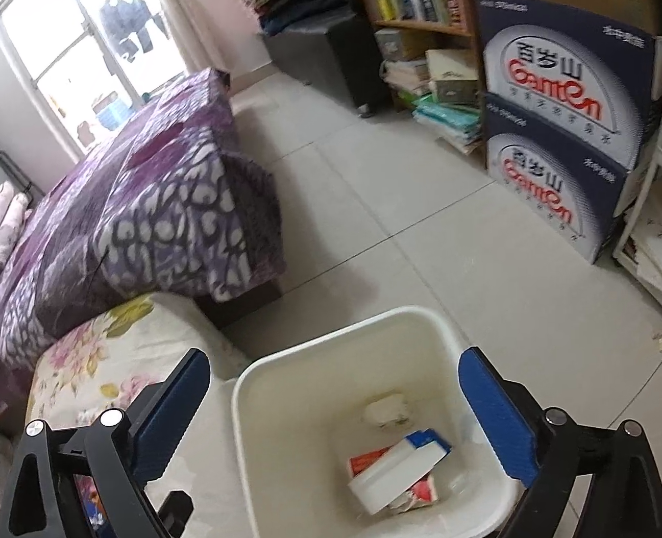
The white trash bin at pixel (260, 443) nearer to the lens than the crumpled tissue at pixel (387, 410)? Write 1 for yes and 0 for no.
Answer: 1
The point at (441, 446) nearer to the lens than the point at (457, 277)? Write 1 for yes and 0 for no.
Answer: 1
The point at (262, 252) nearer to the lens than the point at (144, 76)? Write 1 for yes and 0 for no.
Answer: 1
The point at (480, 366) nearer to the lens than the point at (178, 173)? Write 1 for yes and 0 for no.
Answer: 1
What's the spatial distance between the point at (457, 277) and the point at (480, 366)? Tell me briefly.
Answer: Best guess: 53.3cm.
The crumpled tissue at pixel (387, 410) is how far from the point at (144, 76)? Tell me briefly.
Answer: The distance is about 269.2cm.
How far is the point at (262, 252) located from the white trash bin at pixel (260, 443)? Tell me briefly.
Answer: Best guess: 33.1cm.
